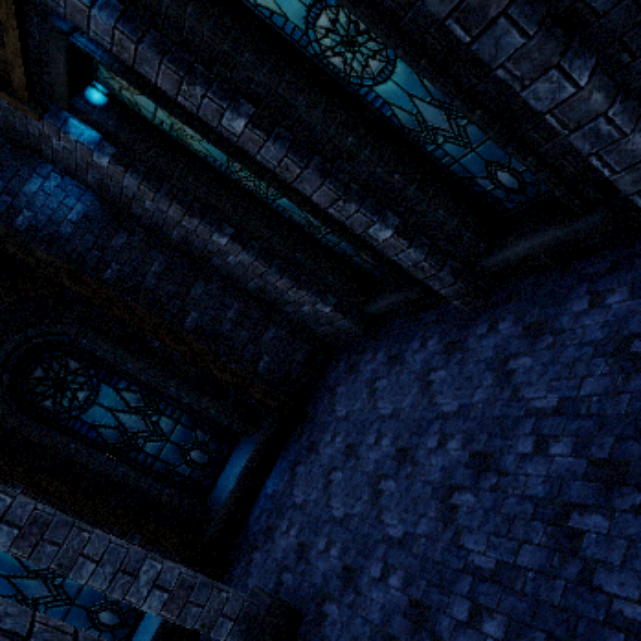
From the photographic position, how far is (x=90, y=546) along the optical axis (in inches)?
236

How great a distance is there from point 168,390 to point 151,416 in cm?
66

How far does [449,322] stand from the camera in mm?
7757

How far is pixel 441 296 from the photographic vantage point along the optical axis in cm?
804

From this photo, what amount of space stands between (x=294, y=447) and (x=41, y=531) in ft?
16.3

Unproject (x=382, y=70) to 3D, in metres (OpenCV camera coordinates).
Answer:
(0.58, -2.20, 5.50)

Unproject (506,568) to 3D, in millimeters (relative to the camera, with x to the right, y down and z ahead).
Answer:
(1459, 1955, 4350)

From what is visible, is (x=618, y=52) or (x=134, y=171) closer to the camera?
(x=618, y=52)

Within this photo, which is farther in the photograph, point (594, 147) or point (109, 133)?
point (109, 133)

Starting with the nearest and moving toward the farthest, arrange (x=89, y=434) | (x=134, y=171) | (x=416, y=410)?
(x=416, y=410), (x=134, y=171), (x=89, y=434)

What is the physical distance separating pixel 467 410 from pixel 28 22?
6.55 m

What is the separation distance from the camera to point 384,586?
5570 millimetres

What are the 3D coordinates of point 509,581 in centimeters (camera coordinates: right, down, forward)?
(146, 201, 424)

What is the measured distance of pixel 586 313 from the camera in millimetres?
5353

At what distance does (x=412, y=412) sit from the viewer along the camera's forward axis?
719cm

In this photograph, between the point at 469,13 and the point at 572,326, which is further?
the point at 572,326

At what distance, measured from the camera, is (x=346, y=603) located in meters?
5.99

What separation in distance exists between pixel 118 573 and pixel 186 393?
4.29m

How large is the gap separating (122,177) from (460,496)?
21.9 feet

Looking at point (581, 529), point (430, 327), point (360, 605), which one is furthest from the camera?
point (430, 327)

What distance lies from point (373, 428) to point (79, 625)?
6009 mm

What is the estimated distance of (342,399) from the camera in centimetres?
954

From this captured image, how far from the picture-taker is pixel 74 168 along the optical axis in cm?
975
